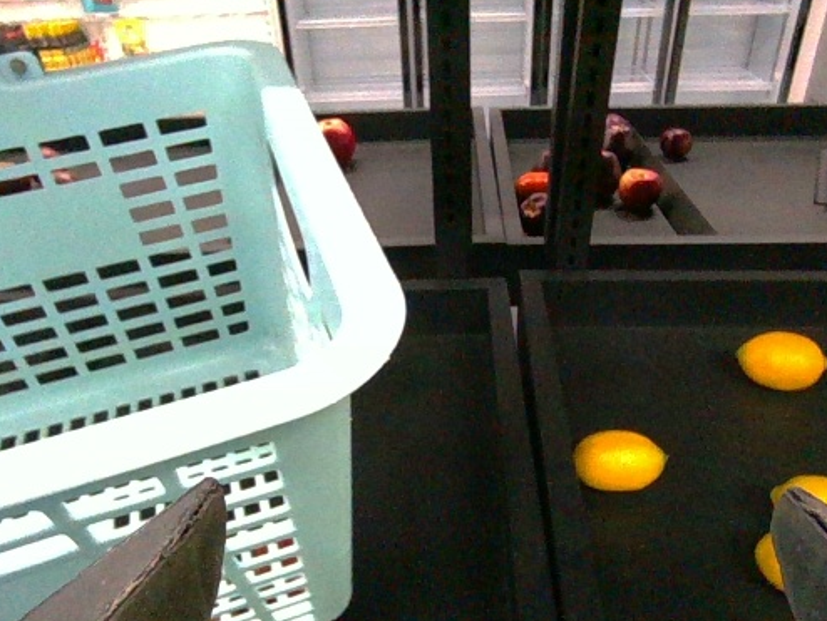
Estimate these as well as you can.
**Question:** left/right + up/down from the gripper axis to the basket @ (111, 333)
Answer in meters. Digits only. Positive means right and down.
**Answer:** (-0.220, 0.128)

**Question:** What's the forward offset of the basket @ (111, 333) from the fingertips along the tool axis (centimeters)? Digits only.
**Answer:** 29.5

